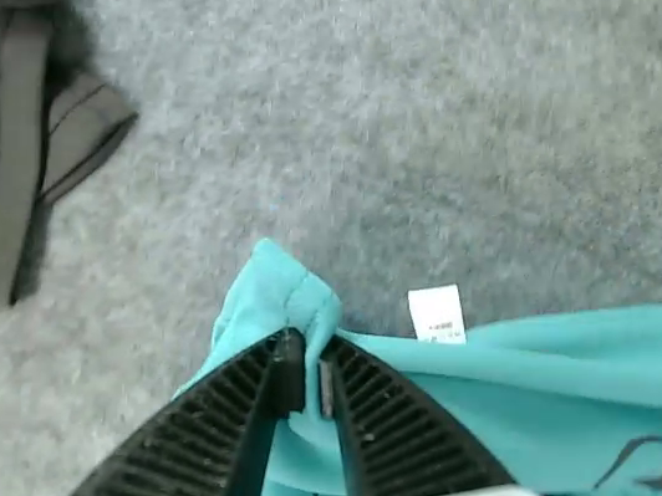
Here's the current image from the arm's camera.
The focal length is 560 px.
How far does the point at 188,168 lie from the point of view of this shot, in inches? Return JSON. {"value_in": 7.0}
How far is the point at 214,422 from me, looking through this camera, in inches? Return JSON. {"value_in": 3.8}
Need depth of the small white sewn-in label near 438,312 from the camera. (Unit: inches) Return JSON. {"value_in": 7.5}
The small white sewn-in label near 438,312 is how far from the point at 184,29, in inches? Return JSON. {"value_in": 4.7}
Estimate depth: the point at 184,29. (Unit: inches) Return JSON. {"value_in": 6.6}
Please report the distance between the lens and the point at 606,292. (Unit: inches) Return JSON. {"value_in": 7.5}
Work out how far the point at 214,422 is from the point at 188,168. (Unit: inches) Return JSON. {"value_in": 3.9}
